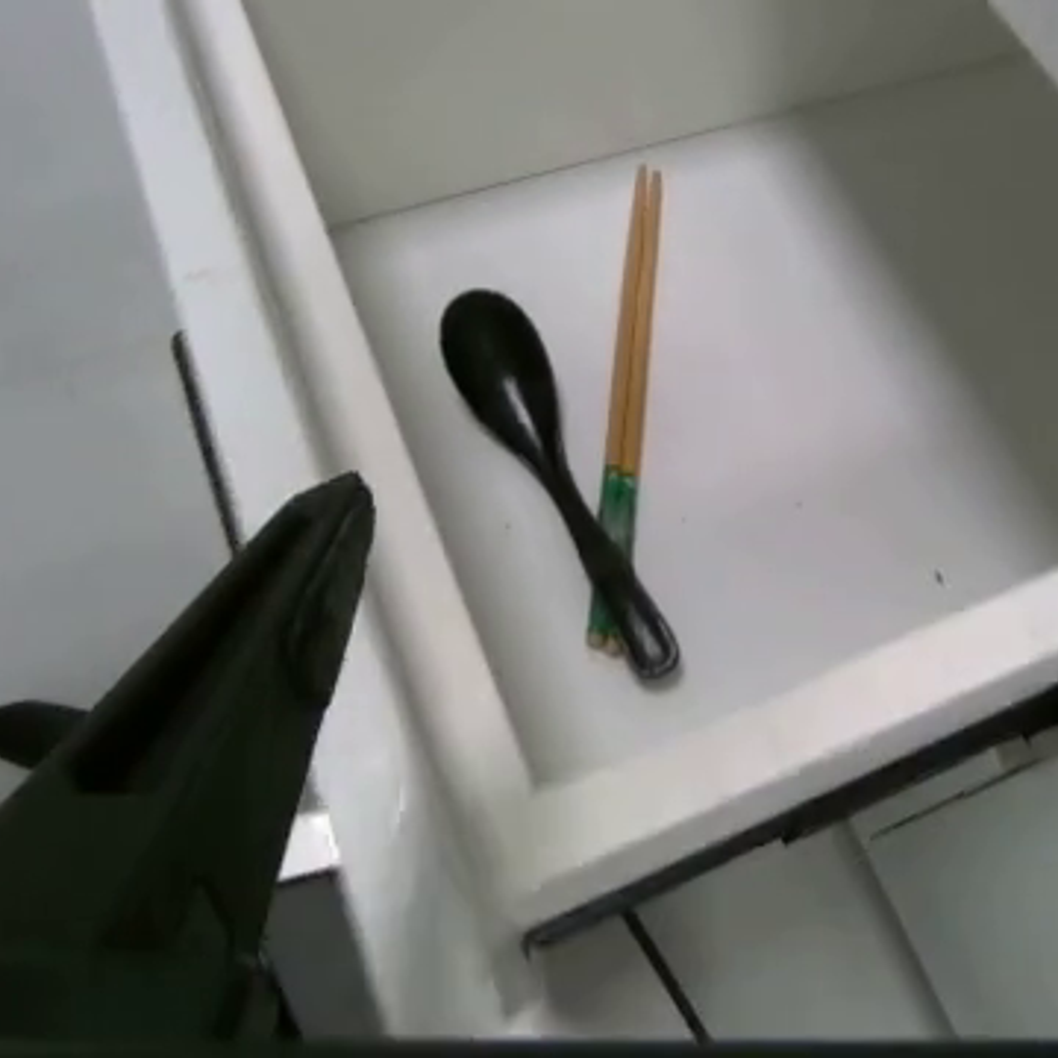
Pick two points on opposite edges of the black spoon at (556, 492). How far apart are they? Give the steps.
Physical size ≈ 16.7 cm
Edge pixels: (466, 292), (639, 678)
Size in pixels = √((639 - 466)² + (678 - 292)²) = 423 px
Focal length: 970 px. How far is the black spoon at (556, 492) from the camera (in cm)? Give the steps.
Depth = focal length · physical size / size in pixels = 970 · 16.7 / 423 = 38.3 cm
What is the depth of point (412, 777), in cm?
18.2
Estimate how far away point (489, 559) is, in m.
0.370
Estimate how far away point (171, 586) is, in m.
0.732
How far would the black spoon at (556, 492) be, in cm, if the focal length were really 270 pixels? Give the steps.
Depth = focal length · physical size / size in pixels = 270 · 16.7 / 423 = 10.7 cm
